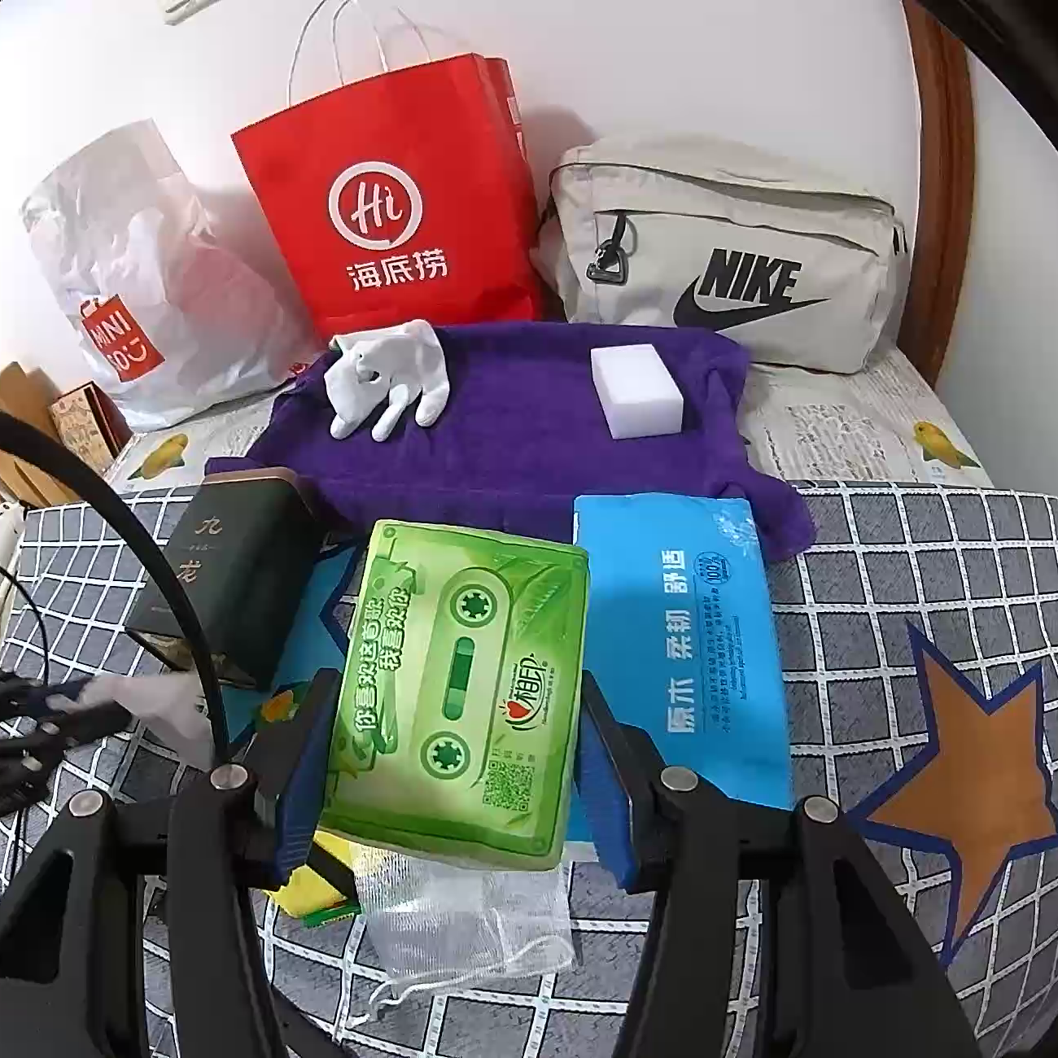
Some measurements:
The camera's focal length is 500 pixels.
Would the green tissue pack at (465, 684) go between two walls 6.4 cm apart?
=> yep
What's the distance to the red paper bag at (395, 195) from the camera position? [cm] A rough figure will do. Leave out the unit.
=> 33
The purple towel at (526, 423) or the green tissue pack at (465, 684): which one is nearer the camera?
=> green tissue pack
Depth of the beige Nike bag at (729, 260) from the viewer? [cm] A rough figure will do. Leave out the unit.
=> 30
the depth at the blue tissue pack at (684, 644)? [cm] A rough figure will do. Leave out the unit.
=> 17
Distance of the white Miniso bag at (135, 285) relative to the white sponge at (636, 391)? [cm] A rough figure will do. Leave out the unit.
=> 43
